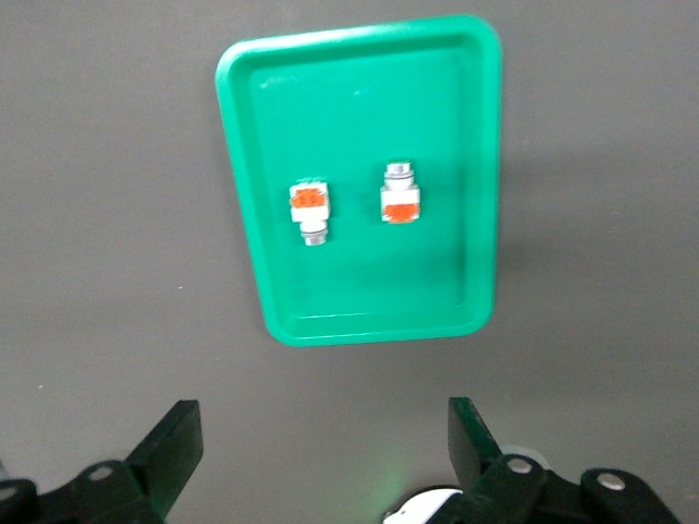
| Image-frame vertical shift to point the gripper at the green tray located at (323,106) | Up |
| the green tray sideways correction | 2.0 centimetres left |
| the green tray offset from fingertips along pointing direction | 28.4 centimetres |
